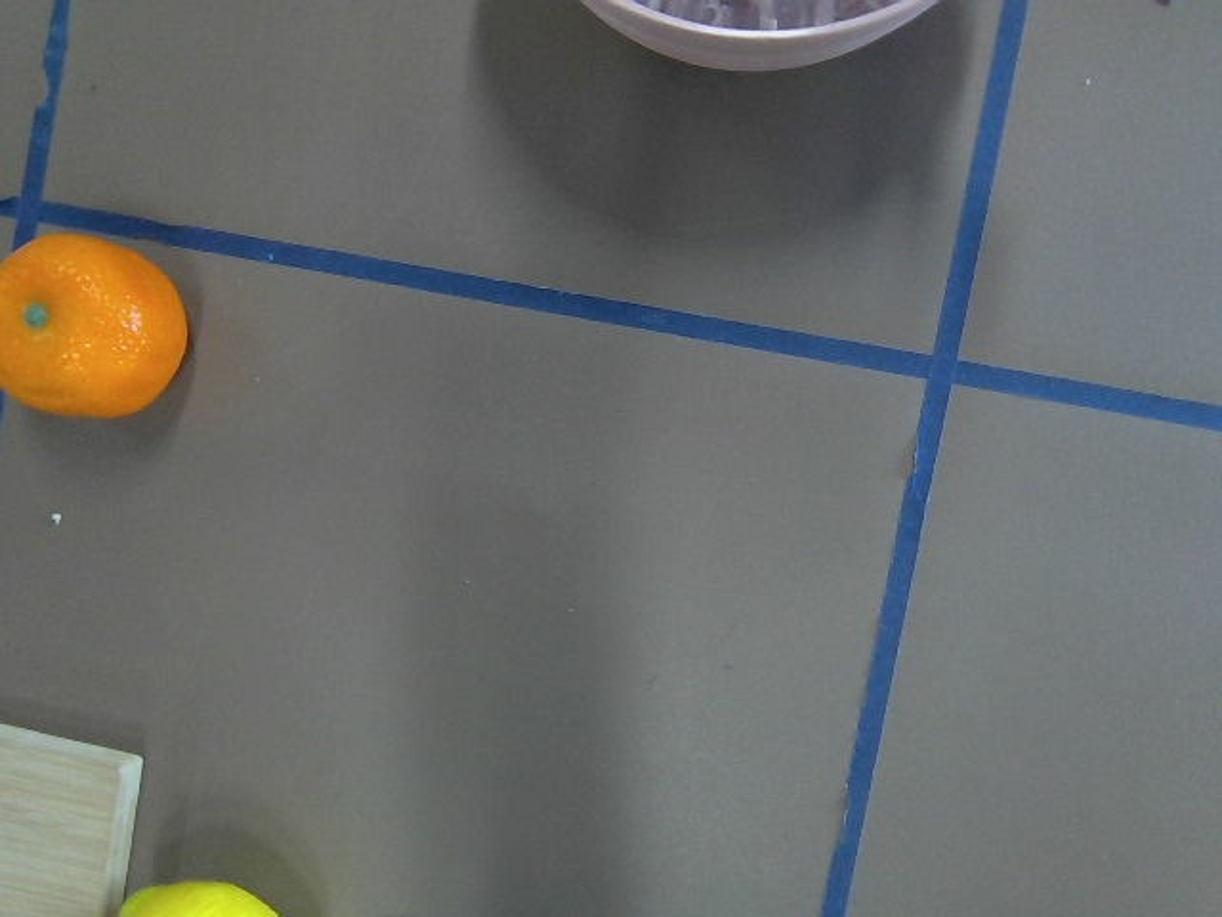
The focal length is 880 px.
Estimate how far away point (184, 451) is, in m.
0.385
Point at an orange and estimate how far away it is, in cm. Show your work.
Location: (90, 314)
Opposite edges: (93, 237), (93, 415)
Size in the image = 415 - 237 = 178 px
Physical size ≈ 7.0 cm
Depth = focal length * physical size / size in the image = 880 * 7.0 / 178 = 34.6 cm
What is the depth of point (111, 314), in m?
0.340
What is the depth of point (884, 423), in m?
0.366
